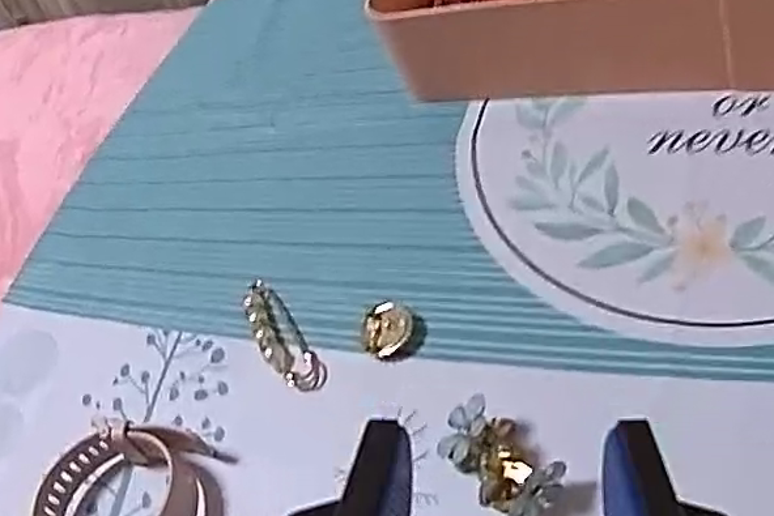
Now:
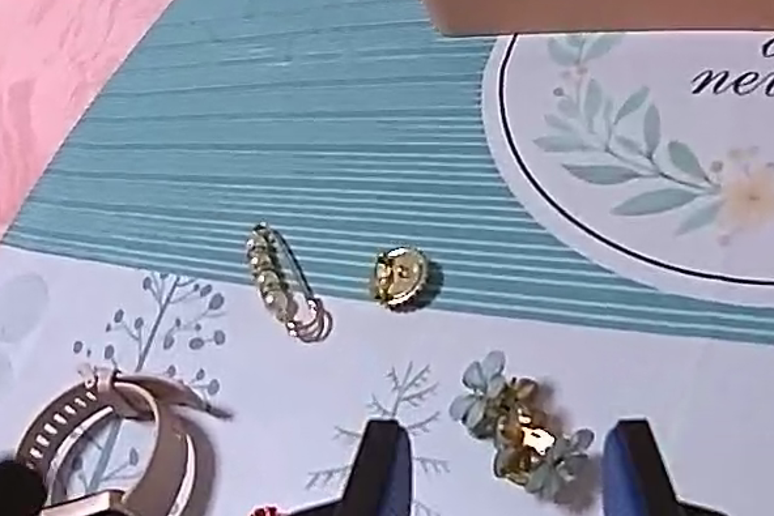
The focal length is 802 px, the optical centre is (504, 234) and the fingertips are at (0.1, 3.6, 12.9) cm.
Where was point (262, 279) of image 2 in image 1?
[260, 334]
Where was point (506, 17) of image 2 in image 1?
[476, 84]
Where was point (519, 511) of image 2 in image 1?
out of view
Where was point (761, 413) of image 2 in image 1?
[717, 442]
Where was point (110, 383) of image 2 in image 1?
[123, 432]
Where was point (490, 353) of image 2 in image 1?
[473, 396]
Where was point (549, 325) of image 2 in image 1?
[524, 370]
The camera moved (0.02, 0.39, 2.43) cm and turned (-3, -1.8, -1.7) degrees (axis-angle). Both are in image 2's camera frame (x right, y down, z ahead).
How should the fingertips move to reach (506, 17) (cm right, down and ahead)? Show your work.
Same point in image 1: (476, 84)
Lens distortion: too large to triangulate
Estimated depth ≈ 28.9 cm
Right of the camera ≈ 0.1 cm
Down from the camera ≈ -8.0 cm
Offset = (right, down, depth) - fingertips = (0.1, -8.0, 28.9) - (0.1, 3.6, 12.9) = (0.0, -11.6, 16.0) cm
Between the fingers? no
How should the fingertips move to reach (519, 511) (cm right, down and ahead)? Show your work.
Same point in image 1: out of view, so can't triangulate
Estimated depth ≈ 18.6 cm
Right of the camera ≈ 0.4 cm
Down from the camera ≈ 6.7 cm
Offset = (right, down, depth) - fingertips = (0.4, 6.7, 18.6) - (0.1, 3.6, 12.9) = (0.3, 3.1, 5.7) cm
Between the fingers? no
